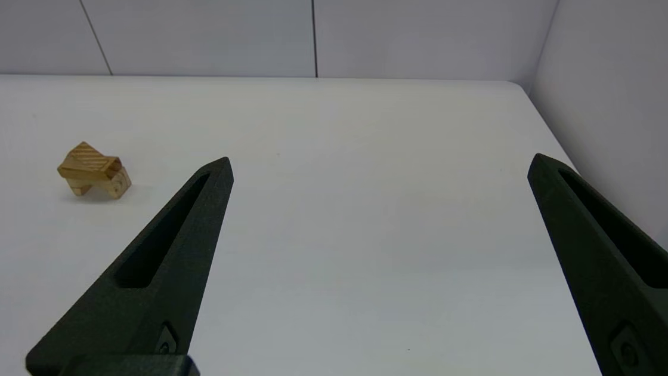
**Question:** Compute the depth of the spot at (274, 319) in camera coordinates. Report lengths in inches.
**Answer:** 12.4 in.

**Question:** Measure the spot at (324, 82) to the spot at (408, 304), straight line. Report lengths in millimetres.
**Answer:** 457 mm.

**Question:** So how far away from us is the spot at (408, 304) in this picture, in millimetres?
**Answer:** 323 mm.

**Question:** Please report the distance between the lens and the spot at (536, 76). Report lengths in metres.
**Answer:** 0.639 m.

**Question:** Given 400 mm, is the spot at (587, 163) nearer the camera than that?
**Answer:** No.

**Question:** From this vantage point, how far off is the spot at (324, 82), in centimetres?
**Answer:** 67.4 cm.

